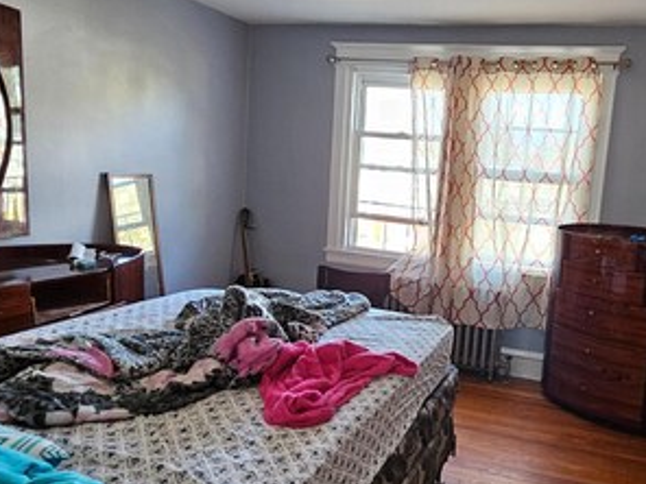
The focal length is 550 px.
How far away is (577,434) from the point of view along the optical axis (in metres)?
2.62

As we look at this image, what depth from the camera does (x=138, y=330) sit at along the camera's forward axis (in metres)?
2.07

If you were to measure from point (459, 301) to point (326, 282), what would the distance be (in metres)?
0.93

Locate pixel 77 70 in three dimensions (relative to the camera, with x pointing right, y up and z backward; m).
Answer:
(-1.17, 0.87, -3.25)

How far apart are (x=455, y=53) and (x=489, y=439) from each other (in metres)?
2.39

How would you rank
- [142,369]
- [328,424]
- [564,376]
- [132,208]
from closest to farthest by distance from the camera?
[328,424] → [142,369] → [564,376] → [132,208]

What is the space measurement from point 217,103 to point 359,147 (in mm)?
1009

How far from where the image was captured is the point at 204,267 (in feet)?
13.9

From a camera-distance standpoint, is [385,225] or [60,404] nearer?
[60,404]

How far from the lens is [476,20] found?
11.0 ft

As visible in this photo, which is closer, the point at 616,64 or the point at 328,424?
the point at 328,424

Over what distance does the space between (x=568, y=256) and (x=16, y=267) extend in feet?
9.12

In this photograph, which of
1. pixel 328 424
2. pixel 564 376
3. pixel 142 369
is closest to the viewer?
pixel 328 424

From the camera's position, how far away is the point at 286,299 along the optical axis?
2.28m

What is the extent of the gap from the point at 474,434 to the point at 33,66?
2.80 m

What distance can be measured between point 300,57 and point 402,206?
1298mm

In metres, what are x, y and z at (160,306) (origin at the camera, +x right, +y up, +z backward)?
(-0.61, -0.27, -2.48)

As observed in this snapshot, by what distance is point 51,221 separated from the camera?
323 cm

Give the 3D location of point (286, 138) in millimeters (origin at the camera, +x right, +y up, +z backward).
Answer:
(-190, 757, -4258)

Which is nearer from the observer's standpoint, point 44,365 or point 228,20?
point 44,365

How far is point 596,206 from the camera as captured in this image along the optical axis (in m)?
3.16

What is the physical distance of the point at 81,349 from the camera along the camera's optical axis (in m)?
1.78

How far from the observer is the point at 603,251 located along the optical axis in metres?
2.63
